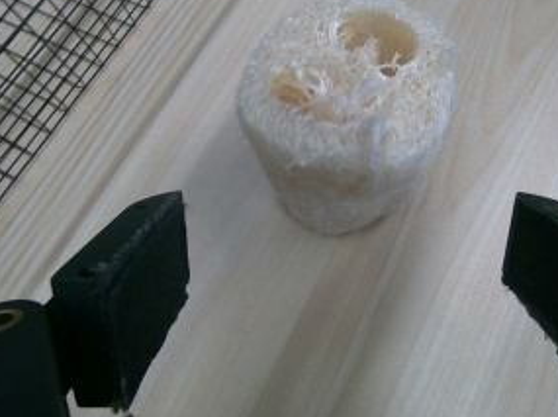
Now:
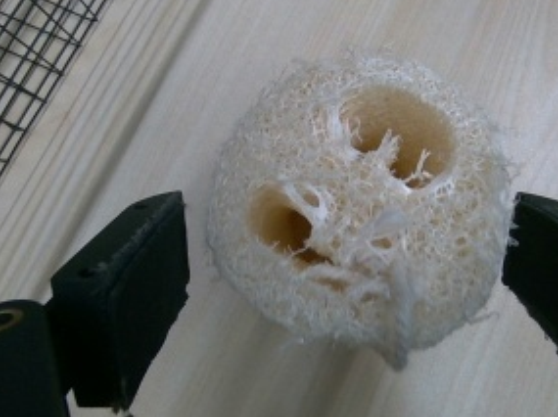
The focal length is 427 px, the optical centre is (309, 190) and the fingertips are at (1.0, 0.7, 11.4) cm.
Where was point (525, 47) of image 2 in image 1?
[495, 38]
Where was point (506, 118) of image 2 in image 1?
[478, 91]
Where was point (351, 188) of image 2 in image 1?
[343, 71]
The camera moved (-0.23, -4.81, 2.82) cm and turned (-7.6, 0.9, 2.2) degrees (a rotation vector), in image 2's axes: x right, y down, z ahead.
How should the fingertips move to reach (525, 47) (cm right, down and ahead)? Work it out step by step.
In image 1: (495, 38)
Lens distortion: small
With the camera's turn undone = (495, 38) rotated by (7.6, -0.9, -2.2) degrees = (491, -36)
Parallax in y = -36 - 47 = -83 px
Pixels from centre = -36 - 190 = -226 px
Depth = (focal length * move down - pixels from centre * move ahead) / parallax = (427 * (-4.81) - (-226) * 2.82) / (-83) = (-2053.87 - (-637.32)) / (-83) = -1416.55 / (-83) = 17.1 cm
Right of the camera = (x - centre x) * depth / focal length = (525 - 309) * 17.1 / 427 = 8.7 cm
Down from the camera = (y - centre y) * depth / focal length = (47 - 190) * 17.1 / 427 = -5.7 cm
From the fingertips = (right, down, depth) - fingertips = (8.7, -5.7, 17.1) - (1.0, 0.7, 11.4) = (7.7, -6.4, 5.7) cm
Would the fingertips close on that exact spot? no
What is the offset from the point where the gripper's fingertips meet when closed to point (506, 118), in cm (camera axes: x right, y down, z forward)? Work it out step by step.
In image 1: (478, 91)
Lens distortion: small
With the camera's turn undone = (478, 91) rotated by (7.6, -0.9, -2.2) degrees = (472, 23)
Parallax in y = 23 - 118 = -95 px
Pixels from centre = 23 - 190 = -167 px
Depth = (focal length * move down - pixels from centre * move ahead) / parallax = (427 * (-4.81) - (-167) * 2.82) / (-95) = (-2053.87 - (-470.94)) / (-95) = -1582.93 / (-95) = 16.7 cm
Right of the camera = (x - centre x) * depth / focal length = (506 - 309) * 16.7 / 427 = 7.7 cm
Down from the camera = (y - centre y) * depth / focal length = (118 - 190) * 16.7 / 427 = -2.8 cm
From the fingertips = (right, down, depth) - fingertips = (7.7, -2.8, 16.7) - (1.0, 0.7, 11.4) = (6.7, -3.5, 5.3) cm
Would the fingertips close on that exact spot? no
